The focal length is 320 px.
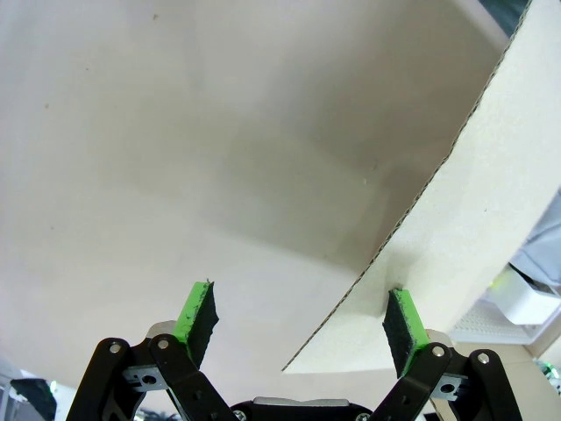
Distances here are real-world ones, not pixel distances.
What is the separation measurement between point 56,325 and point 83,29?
28.2 cm

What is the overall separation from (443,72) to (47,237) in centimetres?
34.6

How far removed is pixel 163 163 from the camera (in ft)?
0.681

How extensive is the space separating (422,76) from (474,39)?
6.5 centimetres

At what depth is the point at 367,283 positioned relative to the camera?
0.424ft

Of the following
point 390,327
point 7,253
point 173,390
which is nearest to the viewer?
point 173,390

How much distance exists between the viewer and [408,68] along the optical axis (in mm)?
204

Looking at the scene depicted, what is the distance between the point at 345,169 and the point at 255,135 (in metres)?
0.074

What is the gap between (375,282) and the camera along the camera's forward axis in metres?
0.131

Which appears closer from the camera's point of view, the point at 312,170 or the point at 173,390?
the point at 173,390

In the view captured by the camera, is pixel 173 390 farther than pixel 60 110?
No

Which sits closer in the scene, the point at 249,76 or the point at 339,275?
the point at 249,76

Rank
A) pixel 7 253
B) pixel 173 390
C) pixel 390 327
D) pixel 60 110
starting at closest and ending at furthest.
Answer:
1. pixel 173 390
2. pixel 390 327
3. pixel 60 110
4. pixel 7 253

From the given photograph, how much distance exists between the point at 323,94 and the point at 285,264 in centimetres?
14.4

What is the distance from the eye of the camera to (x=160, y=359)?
9.1 centimetres

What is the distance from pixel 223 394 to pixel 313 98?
0.367 metres

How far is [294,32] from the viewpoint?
18.0 cm

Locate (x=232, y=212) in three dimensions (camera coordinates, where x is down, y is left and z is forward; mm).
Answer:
(-2, 36, 238)

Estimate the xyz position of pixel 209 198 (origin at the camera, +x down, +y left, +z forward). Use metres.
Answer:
(-0.012, 0.052, 0.228)

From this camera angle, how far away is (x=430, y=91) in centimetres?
21.5

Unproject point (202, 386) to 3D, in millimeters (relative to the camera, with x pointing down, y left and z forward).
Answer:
(49, 22, 80)

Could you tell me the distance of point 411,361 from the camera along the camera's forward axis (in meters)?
0.101

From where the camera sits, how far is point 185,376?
84 millimetres
